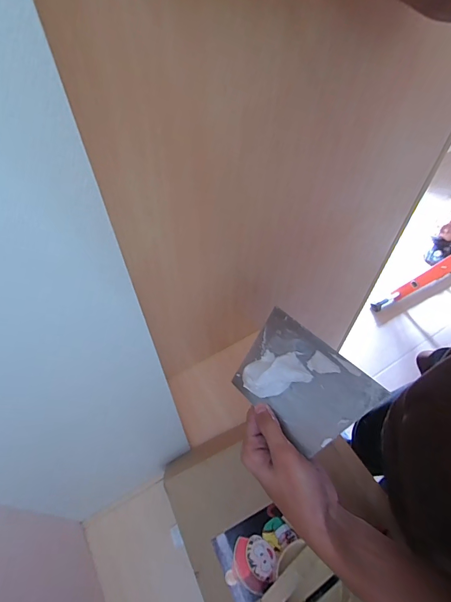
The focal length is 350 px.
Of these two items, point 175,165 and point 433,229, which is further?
point 433,229

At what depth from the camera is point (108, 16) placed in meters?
0.23

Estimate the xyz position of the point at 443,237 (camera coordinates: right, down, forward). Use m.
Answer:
(0.893, -0.262, 1.424)

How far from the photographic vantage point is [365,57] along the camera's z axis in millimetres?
368

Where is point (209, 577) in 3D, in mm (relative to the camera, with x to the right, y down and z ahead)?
(-20, 339, 427)

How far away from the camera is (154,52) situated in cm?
26.3

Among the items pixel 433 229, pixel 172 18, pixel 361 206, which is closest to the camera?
pixel 172 18

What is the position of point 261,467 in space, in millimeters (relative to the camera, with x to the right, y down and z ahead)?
(34, 156, 326)

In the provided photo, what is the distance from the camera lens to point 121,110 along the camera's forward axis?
0.928ft

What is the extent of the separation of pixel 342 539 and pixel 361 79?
472mm

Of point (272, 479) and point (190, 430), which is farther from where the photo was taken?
point (190, 430)

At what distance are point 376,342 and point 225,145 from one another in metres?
1.45

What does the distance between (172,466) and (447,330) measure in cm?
149.9

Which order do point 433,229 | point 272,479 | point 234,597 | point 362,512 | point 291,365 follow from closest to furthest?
point 272,479 → point 291,365 → point 234,597 → point 362,512 → point 433,229

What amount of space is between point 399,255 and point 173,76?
5.061 ft

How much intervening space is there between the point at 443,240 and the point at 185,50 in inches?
58.91

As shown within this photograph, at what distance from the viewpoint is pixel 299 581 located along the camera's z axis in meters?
0.40

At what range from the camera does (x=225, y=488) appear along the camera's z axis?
476mm

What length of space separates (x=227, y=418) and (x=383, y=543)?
30.6 centimetres

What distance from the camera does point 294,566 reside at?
411 mm

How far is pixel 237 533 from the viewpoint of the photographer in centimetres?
45.1

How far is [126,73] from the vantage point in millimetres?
265
